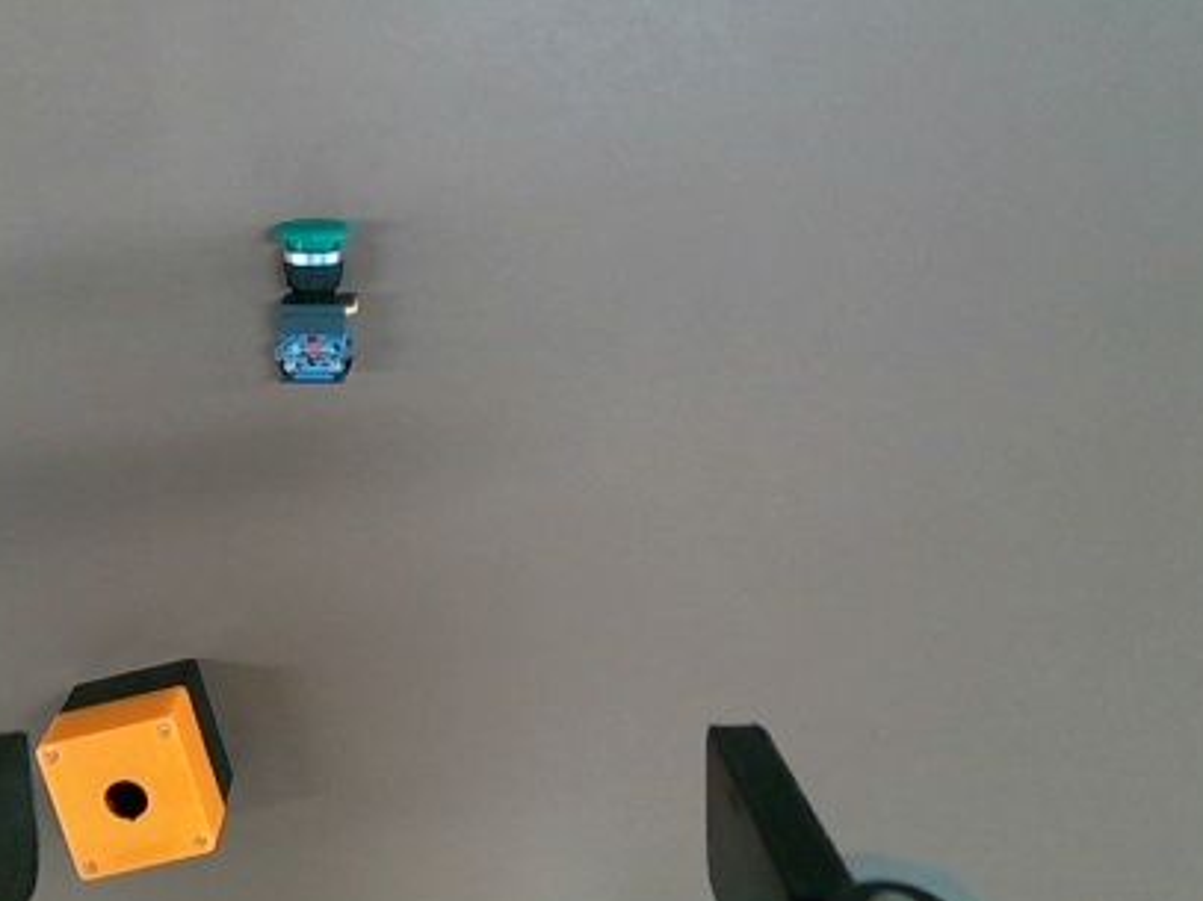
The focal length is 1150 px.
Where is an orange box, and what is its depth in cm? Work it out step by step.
Position in the image: (134, 763)
Edges: (113, 676), (157, 863)
Apparent size = √((157 − 113)² + (863 − 676)²) = 192 px
True size ≈ 9.9 cm
Distance from the camera = focal length × true size ÷ apparent size = 1150 × 9.9 ÷ 192 = 59.3 cm
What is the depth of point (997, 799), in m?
0.659
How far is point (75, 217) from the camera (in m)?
0.581
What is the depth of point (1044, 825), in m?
0.663
